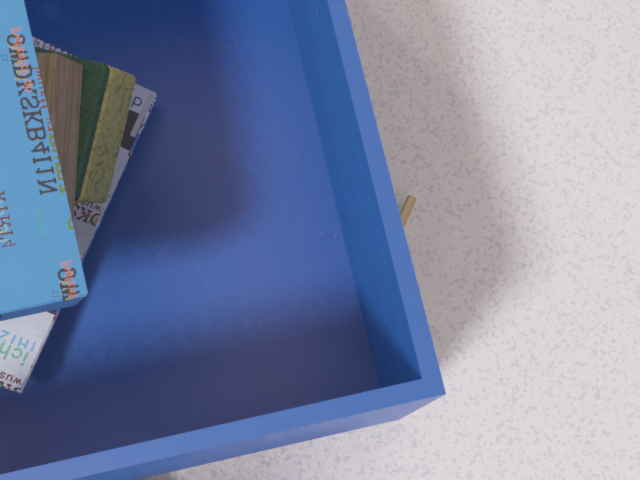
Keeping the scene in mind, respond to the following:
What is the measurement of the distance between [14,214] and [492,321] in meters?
0.252

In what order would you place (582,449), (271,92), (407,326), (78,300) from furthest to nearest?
(271,92)
(582,449)
(78,300)
(407,326)

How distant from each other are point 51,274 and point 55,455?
161 mm

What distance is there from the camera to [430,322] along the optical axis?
0.448m

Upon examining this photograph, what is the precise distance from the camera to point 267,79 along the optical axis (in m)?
0.480

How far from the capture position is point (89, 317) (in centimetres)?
44.6

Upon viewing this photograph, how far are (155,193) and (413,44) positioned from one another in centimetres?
16.9

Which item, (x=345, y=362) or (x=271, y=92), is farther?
(x=271, y=92)

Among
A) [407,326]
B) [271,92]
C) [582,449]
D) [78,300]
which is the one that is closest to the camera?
[407,326]

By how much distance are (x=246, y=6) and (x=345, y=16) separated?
202 millimetres

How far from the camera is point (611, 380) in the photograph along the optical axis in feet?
1.445

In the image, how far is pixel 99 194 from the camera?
39.1cm

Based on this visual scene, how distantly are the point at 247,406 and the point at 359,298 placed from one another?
7.9cm

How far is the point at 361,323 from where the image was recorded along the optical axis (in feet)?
1.461

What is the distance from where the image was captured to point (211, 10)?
491 millimetres

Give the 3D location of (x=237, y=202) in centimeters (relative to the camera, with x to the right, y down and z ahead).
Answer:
(-4.5, -2.0, 46.2)

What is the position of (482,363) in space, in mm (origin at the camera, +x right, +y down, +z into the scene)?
(84, 64, 443)

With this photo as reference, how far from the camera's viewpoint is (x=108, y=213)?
0.461 m

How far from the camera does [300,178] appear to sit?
46.5cm

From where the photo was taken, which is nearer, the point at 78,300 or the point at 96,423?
the point at 78,300

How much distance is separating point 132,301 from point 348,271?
11.5cm

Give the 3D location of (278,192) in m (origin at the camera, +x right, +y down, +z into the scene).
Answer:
(-0.023, -0.026, 0.463)

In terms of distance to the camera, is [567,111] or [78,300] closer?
[78,300]
